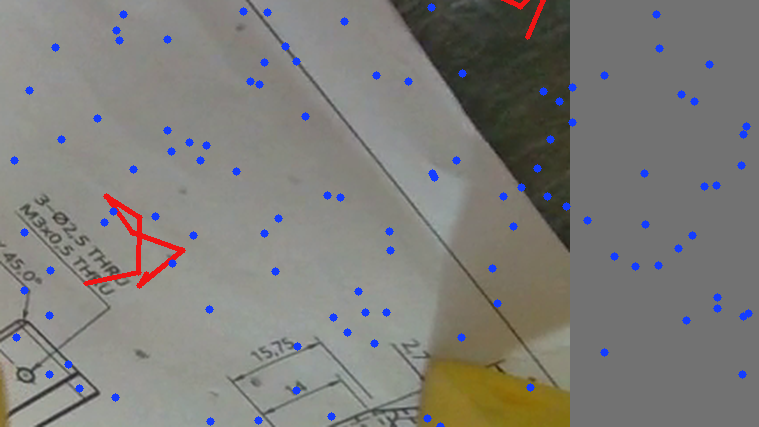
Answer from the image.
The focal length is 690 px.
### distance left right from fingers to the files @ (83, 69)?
left: 16 millimetres

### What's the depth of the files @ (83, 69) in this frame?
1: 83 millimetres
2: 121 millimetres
1

